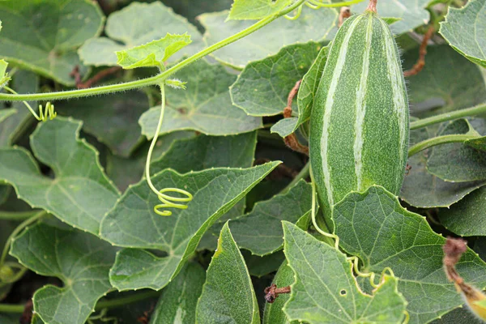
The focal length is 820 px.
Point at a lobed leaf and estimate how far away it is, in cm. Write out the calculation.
Pixel: (173, 227)
Edge pixels: (110, 272), (279, 162)
Size in the image = √((279 − 110)² + (272 − 162)²) = 202 px
Real size ≈ 9.4 cm
Depth = focal length × real size / size in the image = 820 × 9.4 / 202 = 38.2 cm
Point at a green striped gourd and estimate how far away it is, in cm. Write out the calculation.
Pixel: (360, 112)
Edge pixels: (329, 215), (371, 10)
Size in the image = √((371 − 329)² + (215 − 10)²) = 209 px
Real size ≈ 8.5 cm
Depth = focal length × real size / size in the image = 820 × 8.5 / 209 = 33.3 cm
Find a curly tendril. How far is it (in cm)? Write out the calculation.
Pixel: (161, 192)
Edge pixels: (161, 83), (169, 215)
Size in the image = √((169 − 161)² + (215 − 83)²) = 132 px
Real size ≈ 6.0 cm
Depth = focal length × real size / size in the image = 820 × 6.0 / 132 = 37.3 cm
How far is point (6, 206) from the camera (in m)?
0.482
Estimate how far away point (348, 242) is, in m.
0.335
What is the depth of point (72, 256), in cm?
42.4
